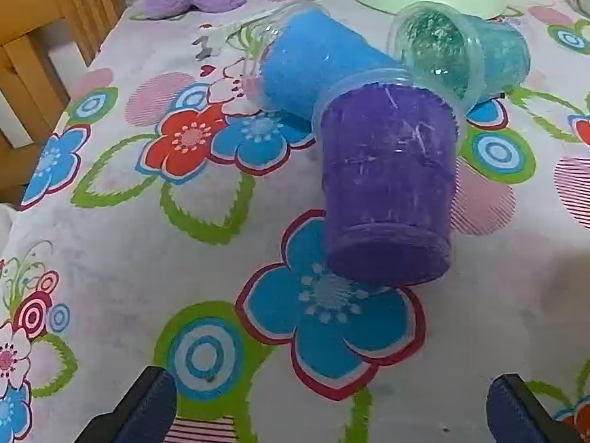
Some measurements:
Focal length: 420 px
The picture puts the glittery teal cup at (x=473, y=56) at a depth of 20.5 cm.
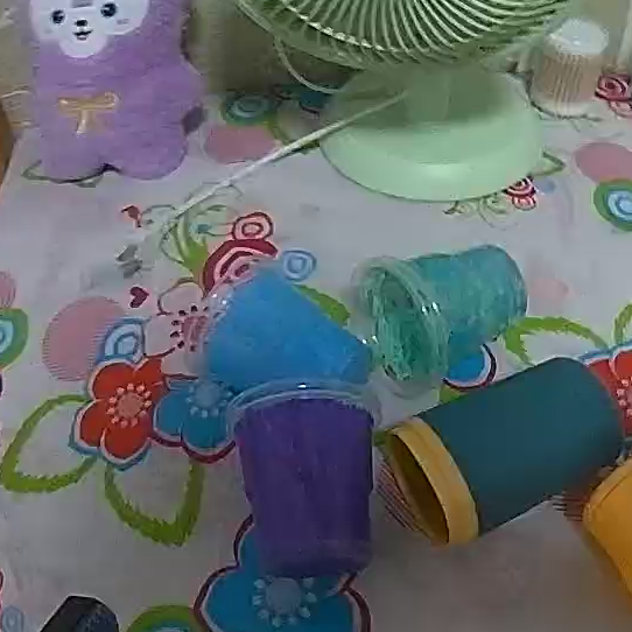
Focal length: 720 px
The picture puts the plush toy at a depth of 44.3 cm.
